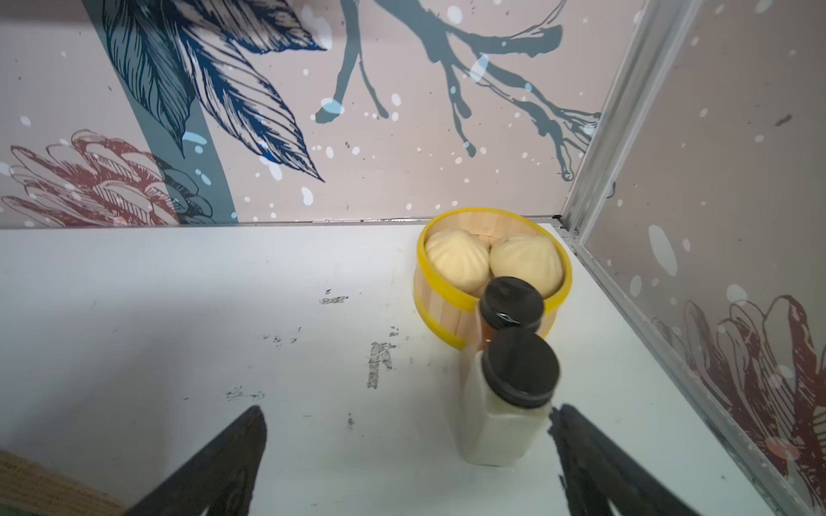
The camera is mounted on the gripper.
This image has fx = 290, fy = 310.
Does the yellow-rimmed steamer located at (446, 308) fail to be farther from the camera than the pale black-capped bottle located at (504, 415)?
no
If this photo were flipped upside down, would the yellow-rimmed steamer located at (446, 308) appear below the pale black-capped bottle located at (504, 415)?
yes
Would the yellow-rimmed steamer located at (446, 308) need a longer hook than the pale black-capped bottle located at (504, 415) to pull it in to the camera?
yes
